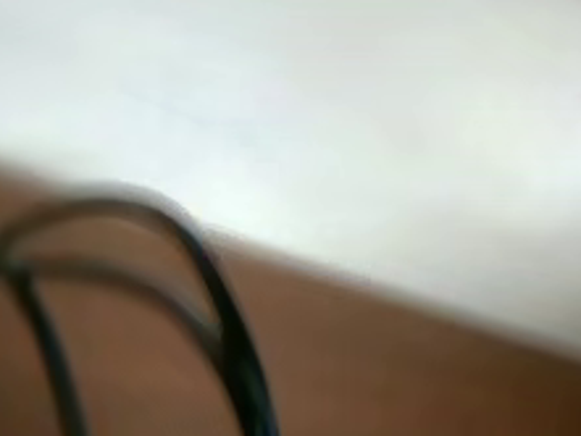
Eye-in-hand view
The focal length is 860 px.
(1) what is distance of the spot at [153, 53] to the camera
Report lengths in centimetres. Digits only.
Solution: 53
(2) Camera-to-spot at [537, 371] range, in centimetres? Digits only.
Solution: 94
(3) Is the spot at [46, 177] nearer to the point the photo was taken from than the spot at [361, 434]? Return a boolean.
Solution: True
